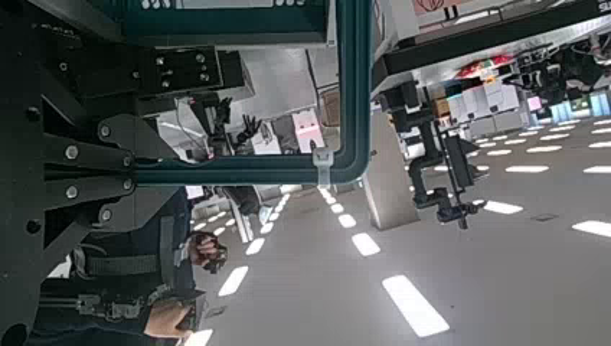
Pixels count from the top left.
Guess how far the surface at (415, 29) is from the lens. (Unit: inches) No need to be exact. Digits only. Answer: 53
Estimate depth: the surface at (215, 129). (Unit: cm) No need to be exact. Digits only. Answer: 243
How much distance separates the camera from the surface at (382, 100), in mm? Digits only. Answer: 1714
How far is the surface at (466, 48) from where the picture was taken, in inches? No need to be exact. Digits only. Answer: 53
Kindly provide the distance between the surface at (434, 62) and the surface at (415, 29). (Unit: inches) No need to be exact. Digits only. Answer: 6
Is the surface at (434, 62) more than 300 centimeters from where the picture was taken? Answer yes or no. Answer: No
